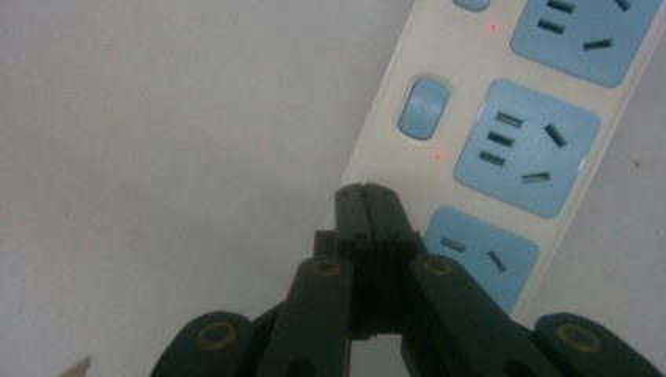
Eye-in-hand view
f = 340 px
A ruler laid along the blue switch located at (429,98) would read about 1.8 cm.
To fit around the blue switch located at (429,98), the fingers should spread 1.1 cm.
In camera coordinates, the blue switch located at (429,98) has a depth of 10.6 cm.
